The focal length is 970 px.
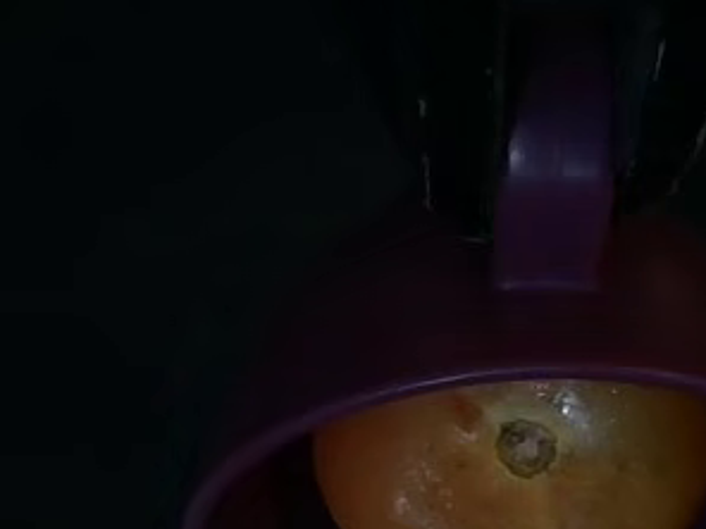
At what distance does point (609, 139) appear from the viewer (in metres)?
0.081

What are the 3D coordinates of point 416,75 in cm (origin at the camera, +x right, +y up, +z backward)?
(0.5, 1.5, -7.7)

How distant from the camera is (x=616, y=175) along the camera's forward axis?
0.273 feet

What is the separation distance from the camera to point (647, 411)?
129 mm

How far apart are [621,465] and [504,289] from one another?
0.049 m

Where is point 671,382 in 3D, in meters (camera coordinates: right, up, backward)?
(0.032, -0.012, -0.094)

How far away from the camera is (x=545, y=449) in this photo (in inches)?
4.69

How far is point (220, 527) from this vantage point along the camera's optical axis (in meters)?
0.139

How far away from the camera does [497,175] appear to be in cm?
8.3

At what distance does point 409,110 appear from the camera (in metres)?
0.081

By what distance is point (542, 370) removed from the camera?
3.33 inches

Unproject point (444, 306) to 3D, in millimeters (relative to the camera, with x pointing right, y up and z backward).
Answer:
(9, -4, -92)

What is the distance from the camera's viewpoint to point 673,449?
13.6 centimetres
